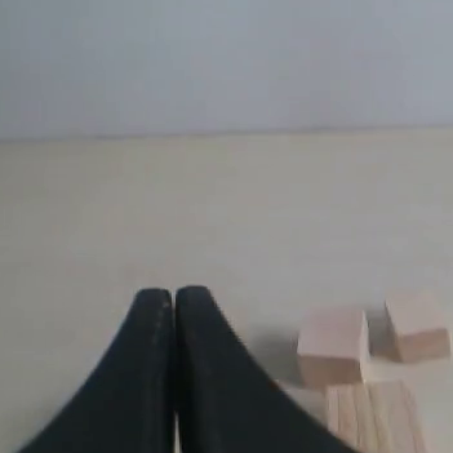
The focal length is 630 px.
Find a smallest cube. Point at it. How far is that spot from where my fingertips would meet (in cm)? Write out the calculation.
Where the fingertips would meet: at (171, 337), depth ~ 12.0 cm
Smallest cube: at (333, 343), depth ~ 50.3 cm
Ahead = object depth - fingertip depth = 50.3 - 12.0 = 38.3 cm
Right of the fingertips ~ 13.3 cm
Down from the fingertips ~ 11.2 cm
Distance = sqrt(ahead**2 + right**2 + down**2) = sqrt(38.3**2 + 13.3**2 + 11.2**2) = 42.1 cm
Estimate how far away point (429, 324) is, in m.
0.505
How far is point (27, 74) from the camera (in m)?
0.948
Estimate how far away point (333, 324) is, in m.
0.520
